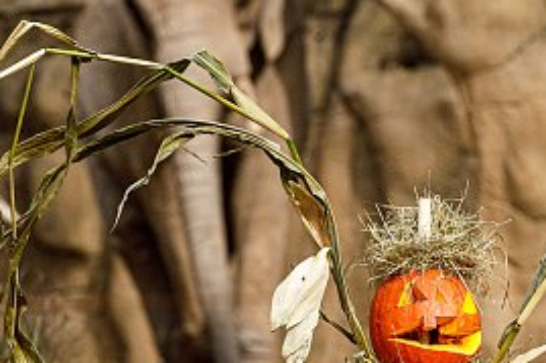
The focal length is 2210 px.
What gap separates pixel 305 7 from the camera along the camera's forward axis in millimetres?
17716

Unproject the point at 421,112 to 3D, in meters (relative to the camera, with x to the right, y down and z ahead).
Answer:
(1.10, -0.51, 16.42)

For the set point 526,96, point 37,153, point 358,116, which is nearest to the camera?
point 37,153

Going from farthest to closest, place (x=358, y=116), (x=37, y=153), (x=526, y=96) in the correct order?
(x=358, y=116), (x=526, y=96), (x=37, y=153)

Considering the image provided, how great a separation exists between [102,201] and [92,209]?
2.51 meters

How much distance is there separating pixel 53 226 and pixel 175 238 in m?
3.84

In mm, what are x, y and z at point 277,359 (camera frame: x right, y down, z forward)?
(30, 1306, 16174)

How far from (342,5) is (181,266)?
10.2ft

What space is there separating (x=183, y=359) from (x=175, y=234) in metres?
0.99

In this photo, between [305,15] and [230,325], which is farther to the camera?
[305,15]

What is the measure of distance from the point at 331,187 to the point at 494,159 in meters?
2.98

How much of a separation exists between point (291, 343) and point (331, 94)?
1095 centimetres

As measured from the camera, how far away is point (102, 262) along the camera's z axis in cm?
1937

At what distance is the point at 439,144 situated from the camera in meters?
16.2

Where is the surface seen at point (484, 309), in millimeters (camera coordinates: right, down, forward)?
(1391, 844, 14514)

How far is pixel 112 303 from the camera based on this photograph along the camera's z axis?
1895cm

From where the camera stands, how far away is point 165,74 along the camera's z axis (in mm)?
6707

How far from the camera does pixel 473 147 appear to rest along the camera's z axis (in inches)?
581

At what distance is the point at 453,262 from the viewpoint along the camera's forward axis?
23.1ft

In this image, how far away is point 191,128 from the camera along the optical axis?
6.84 meters

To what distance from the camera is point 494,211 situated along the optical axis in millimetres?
14753

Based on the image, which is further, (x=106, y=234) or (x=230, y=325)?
(x=106, y=234)

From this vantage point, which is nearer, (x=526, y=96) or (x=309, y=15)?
(x=526, y=96)
